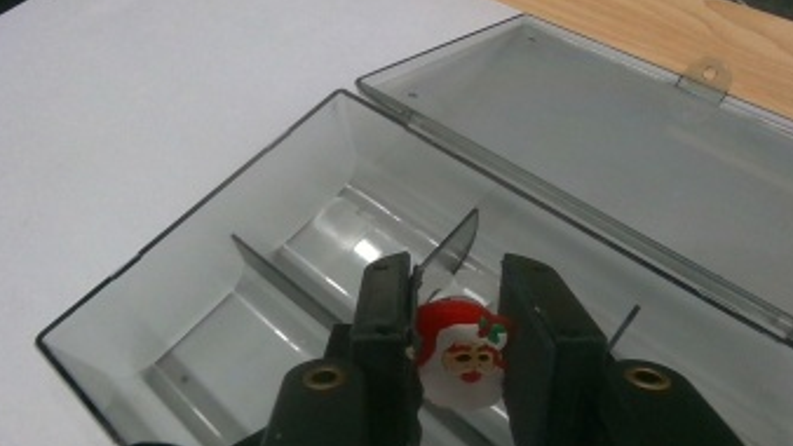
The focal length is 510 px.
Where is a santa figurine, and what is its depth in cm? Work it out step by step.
Pixel: (463, 332)
Edge pixels: (454, 406), (466, 298)
Size in pixels = √((466 - 454)² + (406 - 298)²) = 109 px
Real size ≈ 2.1 cm
Depth = focal length · real size / size in pixels = 510 · 2.1 / 109 = 9.8 cm
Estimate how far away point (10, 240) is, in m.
0.21
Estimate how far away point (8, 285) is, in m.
0.20
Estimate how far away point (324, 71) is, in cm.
25.5
